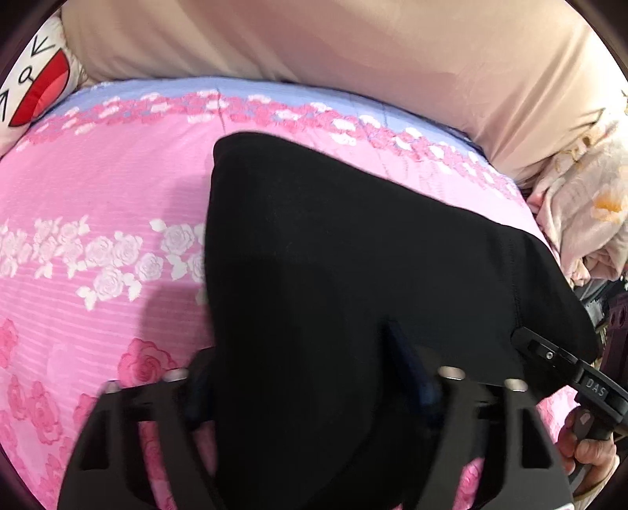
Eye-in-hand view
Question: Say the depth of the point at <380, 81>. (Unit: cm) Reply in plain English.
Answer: The distance between the lens and the point at <380, 81> is 32.9 cm.

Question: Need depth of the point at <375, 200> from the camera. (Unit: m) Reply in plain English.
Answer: Looking through the camera, the point at <375, 200> is about 0.140 m away.

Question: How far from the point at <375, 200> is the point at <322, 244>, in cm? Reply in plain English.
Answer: The point at <322, 244> and the point at <375, 200> sit about 4.9 cm from each other.

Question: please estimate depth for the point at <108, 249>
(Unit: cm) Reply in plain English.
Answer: The point at <108, 249> is at a depth of 11.9 cm.

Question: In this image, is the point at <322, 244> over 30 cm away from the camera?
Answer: no

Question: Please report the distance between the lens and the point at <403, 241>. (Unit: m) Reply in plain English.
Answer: The distance from the camera to the point at <403, 241> is 0.135 m.

